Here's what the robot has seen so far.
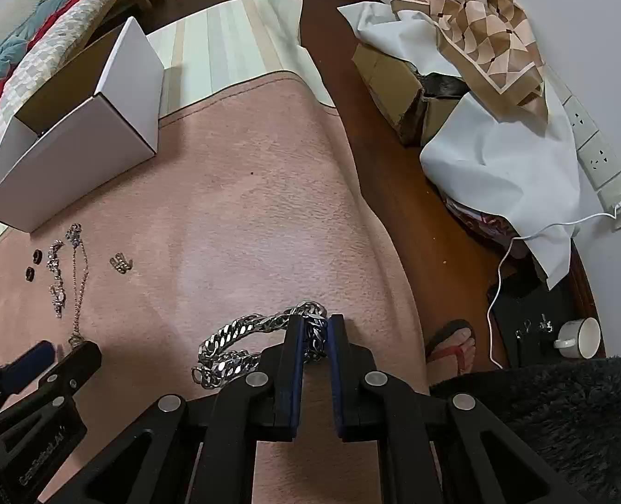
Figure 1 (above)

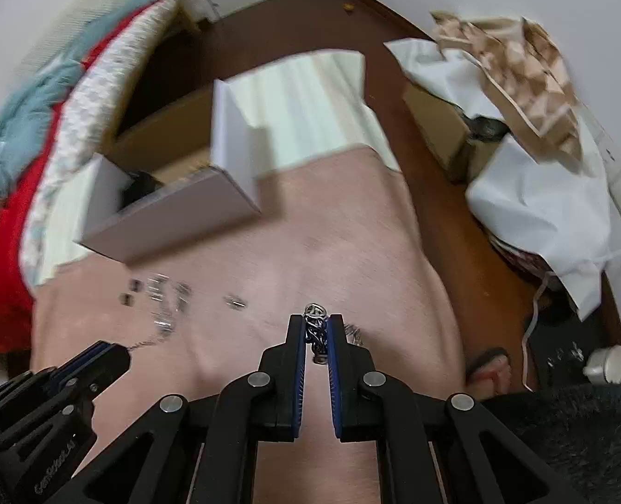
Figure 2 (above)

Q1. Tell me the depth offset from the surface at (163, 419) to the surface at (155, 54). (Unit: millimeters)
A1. 1589 mm

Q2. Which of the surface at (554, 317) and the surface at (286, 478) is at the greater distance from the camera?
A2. the surface at (554, 317)

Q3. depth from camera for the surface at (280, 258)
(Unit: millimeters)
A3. 229 mm

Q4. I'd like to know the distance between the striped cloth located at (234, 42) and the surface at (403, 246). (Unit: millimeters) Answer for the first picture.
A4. 500 mm

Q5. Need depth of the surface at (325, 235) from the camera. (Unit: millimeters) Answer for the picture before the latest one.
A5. 145 mm

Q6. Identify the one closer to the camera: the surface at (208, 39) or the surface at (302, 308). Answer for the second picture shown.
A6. the surface at (302, 308)

